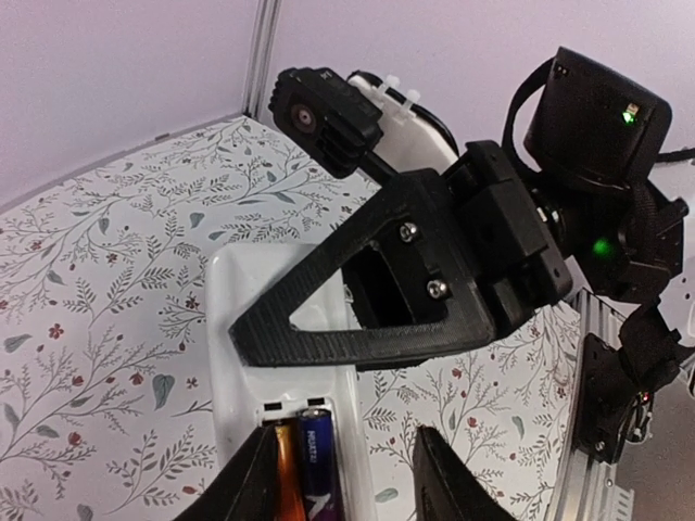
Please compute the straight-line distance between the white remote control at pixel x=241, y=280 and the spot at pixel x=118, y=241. around 13.5 inches
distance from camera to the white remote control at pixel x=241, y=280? around 4.6 inches
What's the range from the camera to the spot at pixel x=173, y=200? around 17.6 inches
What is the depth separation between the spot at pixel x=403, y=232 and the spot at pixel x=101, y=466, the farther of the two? around 3.4 inches
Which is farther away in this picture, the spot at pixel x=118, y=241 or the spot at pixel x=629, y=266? the spot at pixel x=118, y=241
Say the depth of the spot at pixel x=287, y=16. around 23.6 inches
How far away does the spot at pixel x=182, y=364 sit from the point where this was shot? around 11.6 inches
